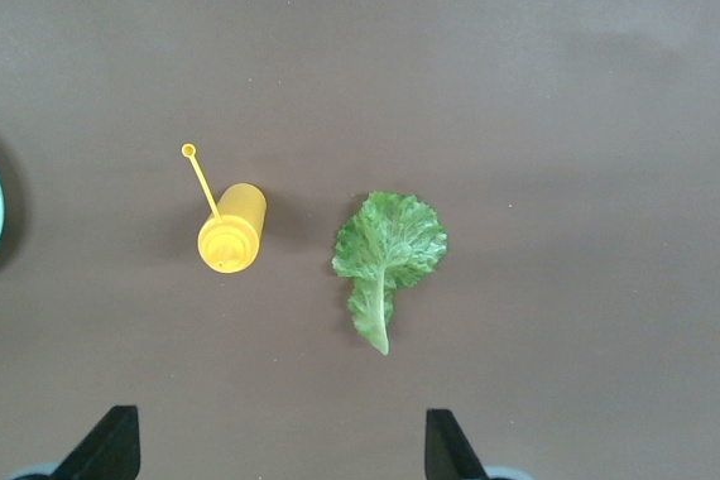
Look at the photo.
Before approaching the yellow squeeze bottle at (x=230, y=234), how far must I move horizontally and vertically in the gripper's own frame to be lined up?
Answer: Left 5.3 centimetres and up 4.2 centimetres.
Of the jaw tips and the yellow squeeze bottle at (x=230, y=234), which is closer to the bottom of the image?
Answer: The jaw tips.
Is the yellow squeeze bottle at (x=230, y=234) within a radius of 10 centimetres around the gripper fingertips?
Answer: No.
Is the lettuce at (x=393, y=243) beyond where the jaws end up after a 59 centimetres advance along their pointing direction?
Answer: No.
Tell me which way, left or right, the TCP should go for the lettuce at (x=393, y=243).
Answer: Right.
